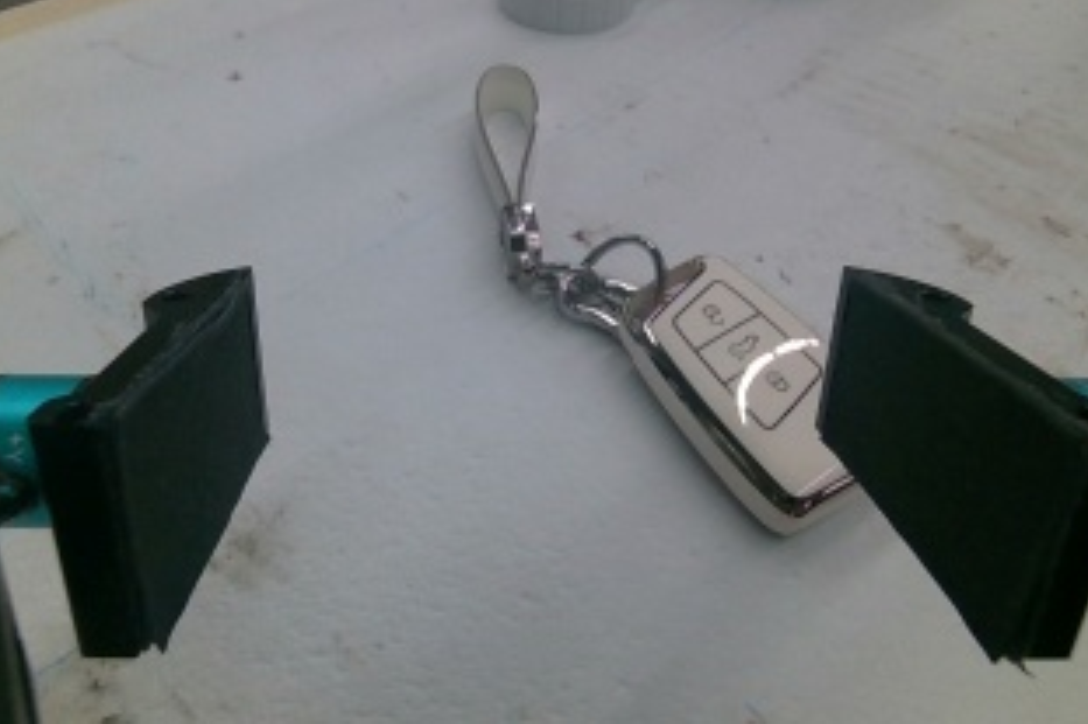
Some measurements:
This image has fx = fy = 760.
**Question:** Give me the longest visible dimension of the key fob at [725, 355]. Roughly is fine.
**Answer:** approx. 6 cm

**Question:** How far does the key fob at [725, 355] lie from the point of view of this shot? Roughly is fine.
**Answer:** approx. 17 cm

